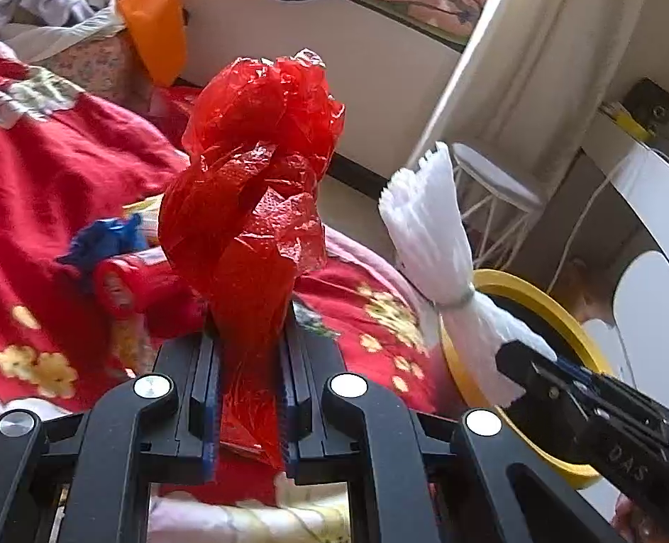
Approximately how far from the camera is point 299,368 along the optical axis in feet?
0.287

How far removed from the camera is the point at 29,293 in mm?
222

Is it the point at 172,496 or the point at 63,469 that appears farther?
the point at 172,496

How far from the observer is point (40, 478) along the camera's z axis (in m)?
0.056

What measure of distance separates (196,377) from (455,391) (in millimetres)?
304

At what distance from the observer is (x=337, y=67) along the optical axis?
4.581 ft

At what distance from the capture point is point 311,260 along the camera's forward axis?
4.13 inches

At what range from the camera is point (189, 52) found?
1453 mm

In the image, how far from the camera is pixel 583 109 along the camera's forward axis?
1.188 meters

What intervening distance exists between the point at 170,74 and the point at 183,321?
4.490 ft

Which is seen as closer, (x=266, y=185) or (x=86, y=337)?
(x=266, y=185)

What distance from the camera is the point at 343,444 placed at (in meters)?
0.074

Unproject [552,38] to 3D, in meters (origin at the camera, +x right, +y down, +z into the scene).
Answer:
(0.715, -0.661, 1.091)

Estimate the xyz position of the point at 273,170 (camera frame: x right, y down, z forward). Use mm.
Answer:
(-15, -25, 107)

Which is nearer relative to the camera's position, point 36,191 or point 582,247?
point 36,191

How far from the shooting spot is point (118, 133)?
0.377 meters

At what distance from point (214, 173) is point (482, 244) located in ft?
3.805

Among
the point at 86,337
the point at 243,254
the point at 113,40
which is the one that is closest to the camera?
the point at 243,254

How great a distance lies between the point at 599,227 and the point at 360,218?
2.931 ft

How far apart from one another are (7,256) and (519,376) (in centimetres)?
31.2

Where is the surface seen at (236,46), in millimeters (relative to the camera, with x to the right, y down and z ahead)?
(-338, -822, 1420)

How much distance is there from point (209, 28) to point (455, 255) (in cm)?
157.1

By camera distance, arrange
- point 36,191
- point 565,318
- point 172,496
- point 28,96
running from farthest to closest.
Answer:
point 565,318 > point 28,96 > point 36,191 > point 172,496
